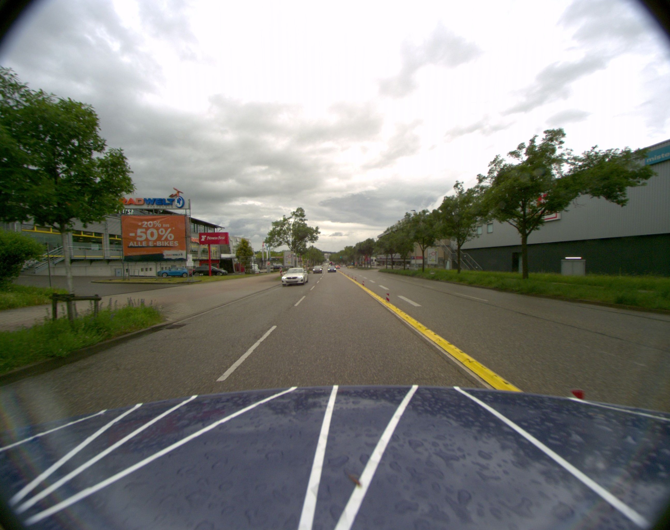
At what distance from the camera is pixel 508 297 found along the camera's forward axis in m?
12.2

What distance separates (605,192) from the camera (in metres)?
10.7

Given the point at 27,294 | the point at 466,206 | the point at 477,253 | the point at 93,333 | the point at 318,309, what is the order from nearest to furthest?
the point at 93,333
the point at 318,309
the point at 27,294
the point at 466,206
the point at 477,253

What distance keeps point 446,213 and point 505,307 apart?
14.0 meters

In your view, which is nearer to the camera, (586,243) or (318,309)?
(318,309)

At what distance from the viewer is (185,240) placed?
1998 centimetres

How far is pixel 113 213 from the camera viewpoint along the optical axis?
5.76 metres

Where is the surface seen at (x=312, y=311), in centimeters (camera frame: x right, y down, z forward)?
(-89, 162, 870)

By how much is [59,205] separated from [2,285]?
10.0 meters

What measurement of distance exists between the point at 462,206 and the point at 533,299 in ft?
35.7

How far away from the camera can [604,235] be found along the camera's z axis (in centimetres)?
2178

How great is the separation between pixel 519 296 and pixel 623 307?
397 centimetres

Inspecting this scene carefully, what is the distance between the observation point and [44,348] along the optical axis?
14.2 feet

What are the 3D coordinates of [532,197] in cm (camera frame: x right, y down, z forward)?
(1032, -369, 1239)

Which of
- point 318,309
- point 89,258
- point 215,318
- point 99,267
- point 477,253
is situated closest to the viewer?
point 215,318

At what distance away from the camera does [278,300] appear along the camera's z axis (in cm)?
1158

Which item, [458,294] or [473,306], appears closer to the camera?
[473,306]

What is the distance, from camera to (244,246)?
3650 centimetres

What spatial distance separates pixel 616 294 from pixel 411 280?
15417mm

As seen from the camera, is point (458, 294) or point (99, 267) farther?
point (99, 267)

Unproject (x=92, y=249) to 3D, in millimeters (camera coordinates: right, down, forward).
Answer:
(-28300, -2118, 27357)

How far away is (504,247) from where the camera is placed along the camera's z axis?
3484 centimetres

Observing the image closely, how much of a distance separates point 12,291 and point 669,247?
4019 centimetres
